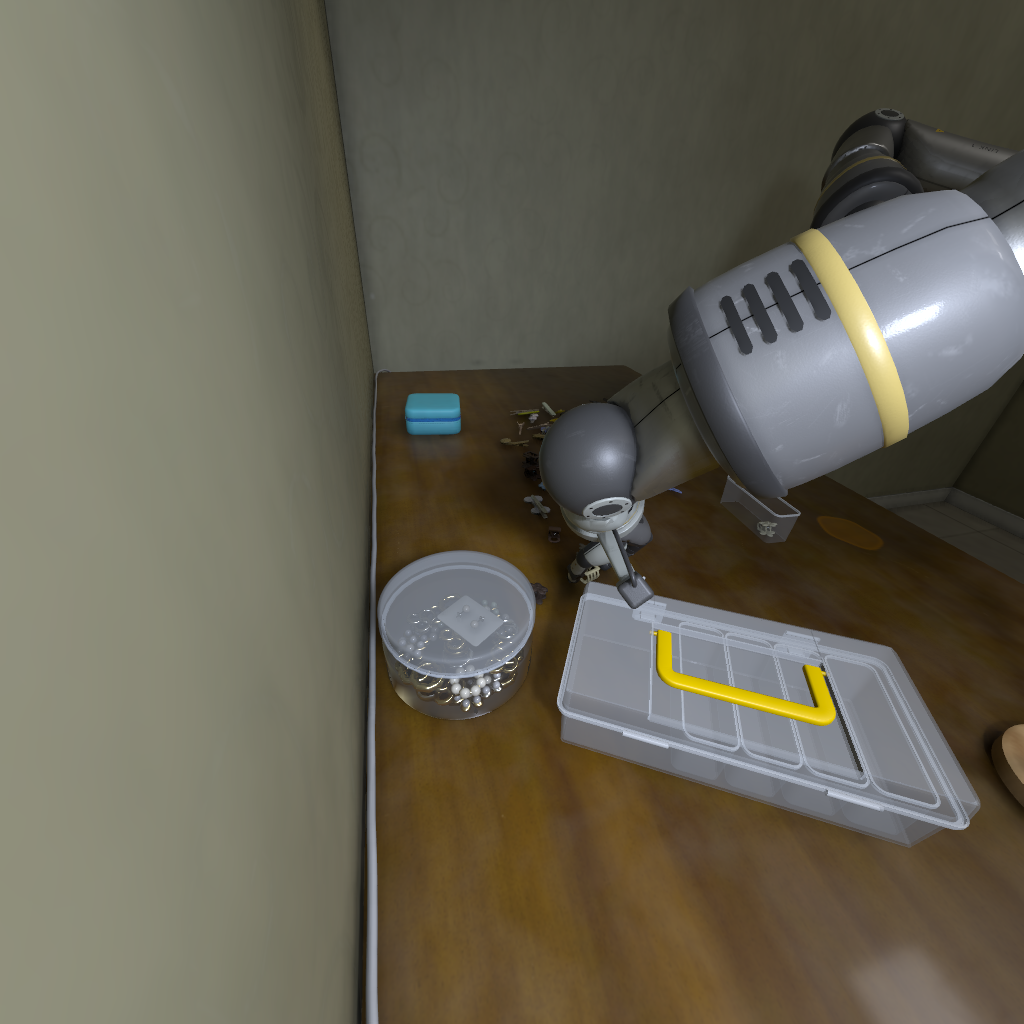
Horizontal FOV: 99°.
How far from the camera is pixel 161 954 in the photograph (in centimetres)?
7.4

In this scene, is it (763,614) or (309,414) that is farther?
(763,614)

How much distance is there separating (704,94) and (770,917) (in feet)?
4.932

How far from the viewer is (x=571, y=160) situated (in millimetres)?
1044

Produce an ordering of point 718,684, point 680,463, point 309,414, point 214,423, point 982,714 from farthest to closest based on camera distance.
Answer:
point 982,714
point 718,684
point 309,414
point 680,463
point 214,423

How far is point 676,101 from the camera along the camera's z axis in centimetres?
103.5

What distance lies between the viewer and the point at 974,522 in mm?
2035

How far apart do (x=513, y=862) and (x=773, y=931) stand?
14.2cm

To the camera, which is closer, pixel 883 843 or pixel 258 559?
pixel 258 559

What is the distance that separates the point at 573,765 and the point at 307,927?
19.1 cm

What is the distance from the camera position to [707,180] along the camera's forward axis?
1143 mm

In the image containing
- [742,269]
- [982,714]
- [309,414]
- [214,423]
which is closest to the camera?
[214,423]

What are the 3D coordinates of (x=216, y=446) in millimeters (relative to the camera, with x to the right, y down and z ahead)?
(-82, -18, 120)

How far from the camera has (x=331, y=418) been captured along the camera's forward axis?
1.098 feet

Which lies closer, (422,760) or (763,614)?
(422,760)

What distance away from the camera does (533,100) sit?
967 millimetres

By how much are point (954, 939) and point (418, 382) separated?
107.9 cm

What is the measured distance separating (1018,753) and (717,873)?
0.801ft

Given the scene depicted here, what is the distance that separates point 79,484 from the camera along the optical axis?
0.222ft

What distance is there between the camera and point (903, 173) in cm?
52.8

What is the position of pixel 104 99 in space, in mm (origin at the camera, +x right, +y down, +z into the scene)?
(-80, -81, 85)

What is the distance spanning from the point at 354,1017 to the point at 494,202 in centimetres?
130.2

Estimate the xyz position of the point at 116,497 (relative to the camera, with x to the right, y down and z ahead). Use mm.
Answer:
(-69, -3, 76)
